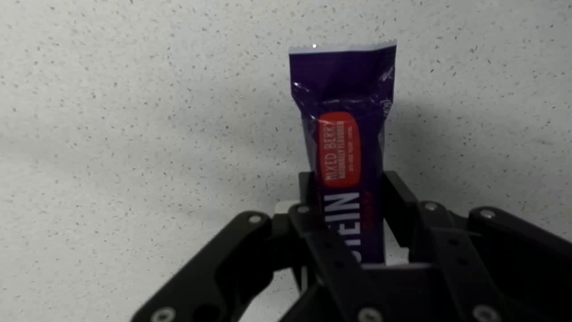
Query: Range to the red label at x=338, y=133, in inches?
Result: 6 inches
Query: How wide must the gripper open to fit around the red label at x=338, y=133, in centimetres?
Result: 2 centimetres
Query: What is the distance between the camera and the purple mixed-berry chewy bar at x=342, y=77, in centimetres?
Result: 14 centimetres
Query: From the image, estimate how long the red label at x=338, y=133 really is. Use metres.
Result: 0.04 metres
